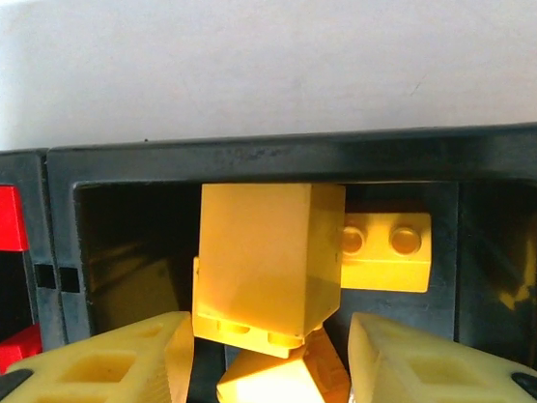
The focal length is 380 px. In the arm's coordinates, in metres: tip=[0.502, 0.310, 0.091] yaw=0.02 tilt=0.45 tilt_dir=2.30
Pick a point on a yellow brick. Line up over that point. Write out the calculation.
Yellow brick: pixel (268, 263)
Spot straight below the gripper: (275, 324)
Error right in the picture ≈ -0.003 m
Error up in the picture ≈ 0.016 m
Picture right, in the arm's axes = (cos(yaw), sin(yaw)) = (cos(0.02), sin(0.02)) = (1.000, 0.020)
Picture up, in the arm's axes = (-sin(yaw), cos(yaw)) = (-0.020, 1.000)
Move = error right × picture right + error up × picture up = -0.003 × (1.000, 0.020) + 0.016 × (-0.020, 1.000) = (-0.003, 0.016) m
New position = tip + move = (0.502, 0.310) + (-0.003, 0.016) = (0.499, 0.326) m
Length of the move = √((-0.003)² + 0.016²) = 0.016 m
Lined up before the move (within 0.02 m)? 0.016 < 0.02, so yes
